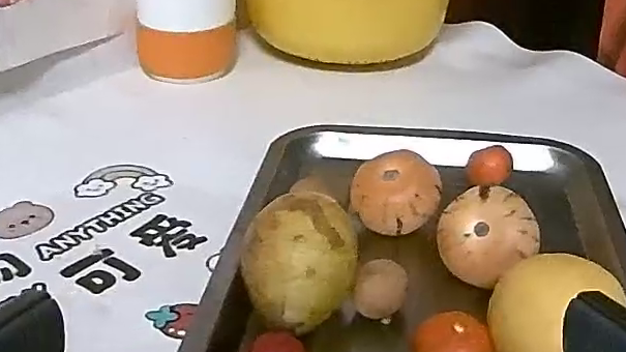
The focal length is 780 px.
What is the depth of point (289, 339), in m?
0.305
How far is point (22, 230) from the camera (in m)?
0.404
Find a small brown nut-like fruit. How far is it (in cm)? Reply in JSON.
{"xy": [380, 287], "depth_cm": 34.3}
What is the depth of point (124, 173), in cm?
47.2
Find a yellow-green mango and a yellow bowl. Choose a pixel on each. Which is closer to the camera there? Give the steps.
Yellow-green mango: at (300, 259), depth ≈ 32.5 cm
Yellow bowl: at (357, 10), depth ≈ 59.8 cm
Compare the depths: 32.5 < 59.8
Closer: yellow-green mango
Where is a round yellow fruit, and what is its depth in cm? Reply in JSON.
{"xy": [543, 311], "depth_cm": 29.0}
